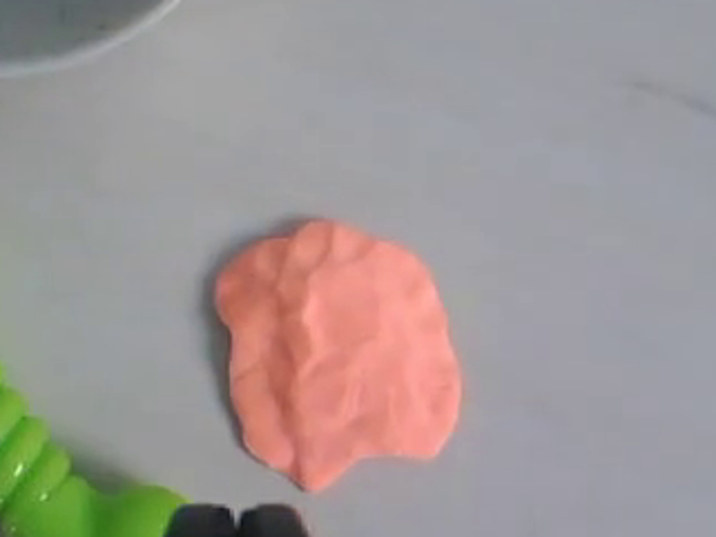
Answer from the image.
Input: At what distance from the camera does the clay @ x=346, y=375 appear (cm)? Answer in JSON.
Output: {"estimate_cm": 29.9}
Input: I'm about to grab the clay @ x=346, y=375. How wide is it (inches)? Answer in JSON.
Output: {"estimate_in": 2.4}
